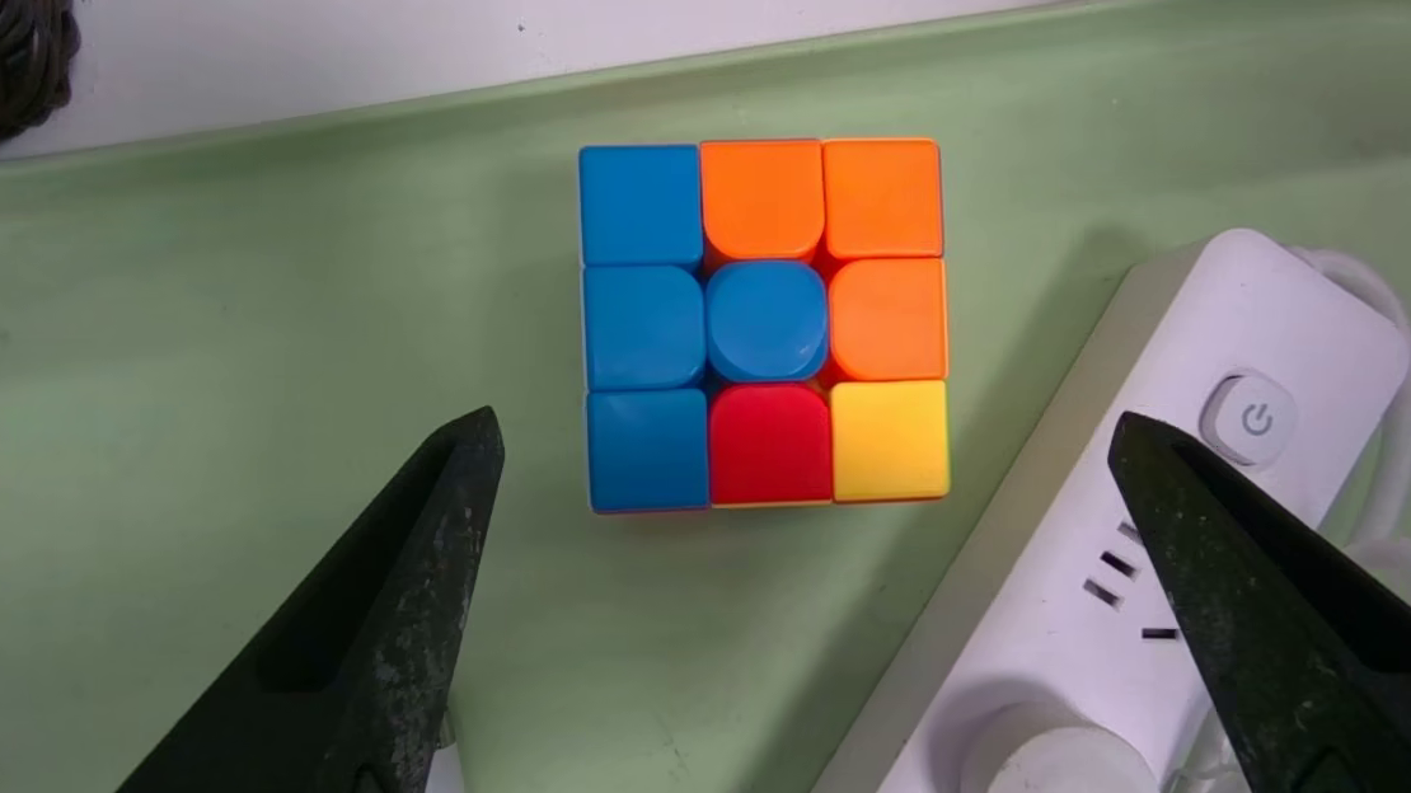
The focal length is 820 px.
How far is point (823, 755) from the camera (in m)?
0.184
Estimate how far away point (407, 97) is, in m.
0.179
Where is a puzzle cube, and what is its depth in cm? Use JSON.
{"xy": [764, 324], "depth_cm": 12.5}
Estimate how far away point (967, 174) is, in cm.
18.8
